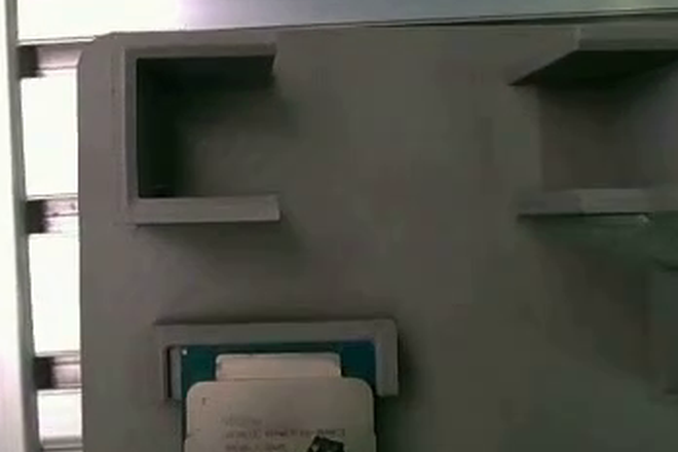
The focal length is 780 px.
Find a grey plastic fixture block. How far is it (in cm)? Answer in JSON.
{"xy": [632, 112], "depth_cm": 18.5}
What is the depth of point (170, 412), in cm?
18.9
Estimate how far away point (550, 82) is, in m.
0.190
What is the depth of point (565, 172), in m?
0.193
